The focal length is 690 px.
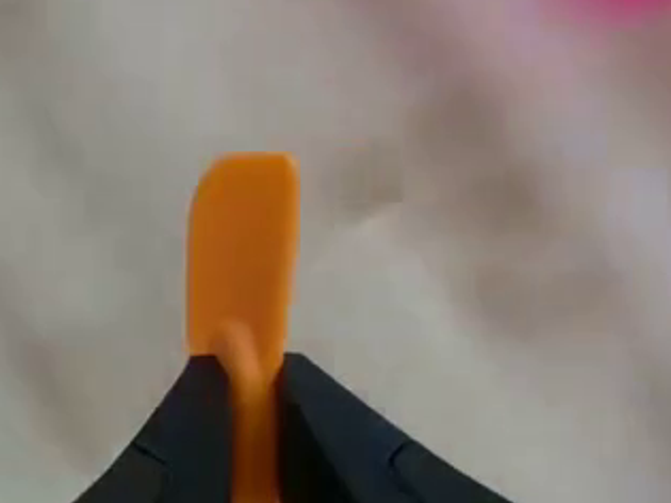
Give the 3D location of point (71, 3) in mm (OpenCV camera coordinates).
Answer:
(-83, -79, 210)

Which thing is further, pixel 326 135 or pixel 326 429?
pixel 326 135

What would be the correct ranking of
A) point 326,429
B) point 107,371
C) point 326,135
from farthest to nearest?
point 326,135 → point 107,371 → point 326,429

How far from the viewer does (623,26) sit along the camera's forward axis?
253mm

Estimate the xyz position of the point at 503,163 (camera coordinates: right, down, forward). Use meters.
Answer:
(0.053, -0.028, 0.240)

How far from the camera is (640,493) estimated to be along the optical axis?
0.793 feet

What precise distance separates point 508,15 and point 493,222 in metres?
0.07

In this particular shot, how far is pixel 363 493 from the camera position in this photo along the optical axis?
6.7 cm

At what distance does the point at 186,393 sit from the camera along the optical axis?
8.7 cm

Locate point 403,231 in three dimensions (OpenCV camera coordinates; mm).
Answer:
(20, -6, 230)

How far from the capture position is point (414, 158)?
9.17 inches

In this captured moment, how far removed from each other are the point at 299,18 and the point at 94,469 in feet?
0.52

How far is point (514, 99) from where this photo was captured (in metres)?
0.24

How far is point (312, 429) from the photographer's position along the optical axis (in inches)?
3.16

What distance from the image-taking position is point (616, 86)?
251 millimetres

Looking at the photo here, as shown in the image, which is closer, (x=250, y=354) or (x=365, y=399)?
(x=250, y=354)

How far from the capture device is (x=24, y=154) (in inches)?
7.99

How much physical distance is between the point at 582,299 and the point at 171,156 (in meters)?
0.14

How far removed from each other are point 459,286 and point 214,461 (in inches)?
6.75

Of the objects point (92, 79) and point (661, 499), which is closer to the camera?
point (92, 79)

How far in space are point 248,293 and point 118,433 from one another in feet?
0.41

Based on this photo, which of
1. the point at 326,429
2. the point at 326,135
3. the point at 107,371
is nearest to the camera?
the point at 326,429

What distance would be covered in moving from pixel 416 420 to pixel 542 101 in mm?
112
